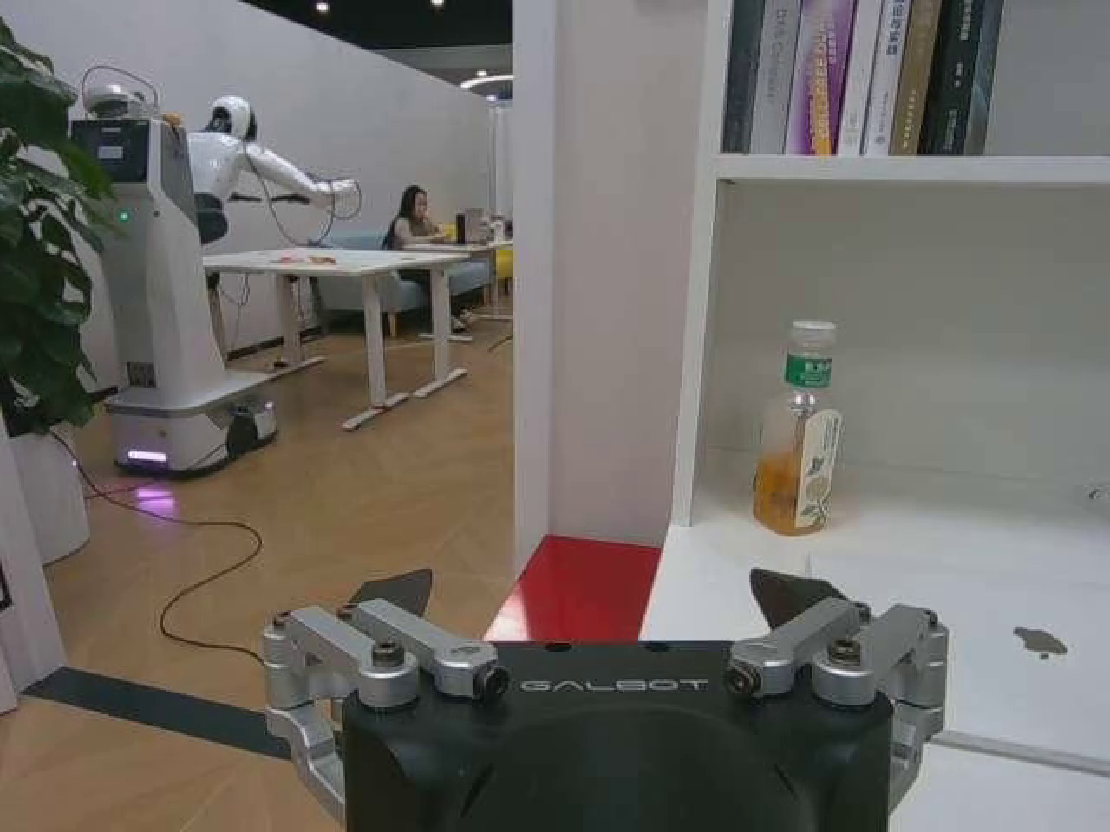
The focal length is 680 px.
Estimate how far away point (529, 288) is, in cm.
88.8
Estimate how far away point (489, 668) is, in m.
0.129
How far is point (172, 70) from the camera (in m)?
3.656
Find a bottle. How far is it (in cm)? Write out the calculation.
Pixel: (800, 437)
Endpoints: (784, 532), (818, 322)
Size in the image = √((818 - 784)² + (532 - 322)²) = 213 px
Real size ≈ 20.1 cm
Depth = focal length · real size / size in the image = 680 · 20.1 / 213 = 64.2 cm
